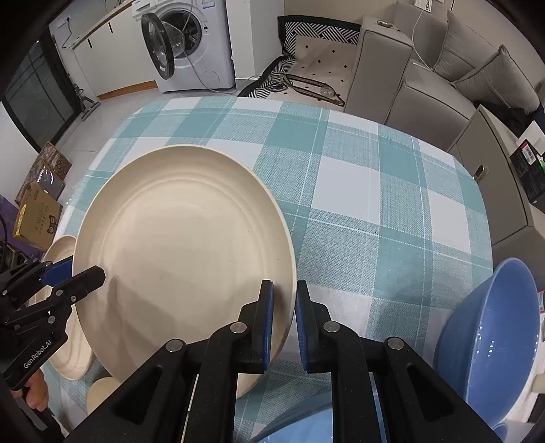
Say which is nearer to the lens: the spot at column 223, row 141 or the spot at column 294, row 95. the spot at column 223, row 141
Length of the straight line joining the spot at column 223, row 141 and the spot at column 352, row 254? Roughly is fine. 21 centimetres
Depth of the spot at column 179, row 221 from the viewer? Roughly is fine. 16 centimetres
